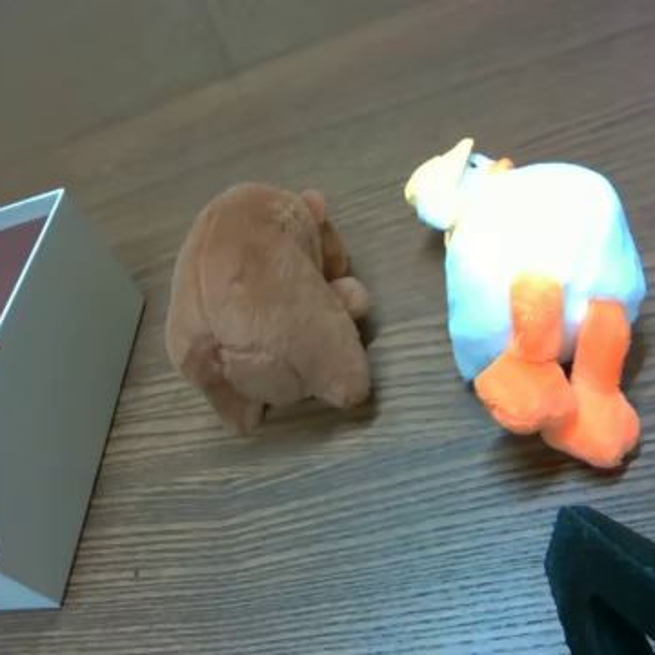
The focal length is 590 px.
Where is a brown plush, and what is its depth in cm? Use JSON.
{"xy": [268, 301], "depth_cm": 23.3}
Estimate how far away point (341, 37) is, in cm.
54.3
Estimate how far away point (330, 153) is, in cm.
41.9
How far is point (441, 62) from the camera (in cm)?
44.6
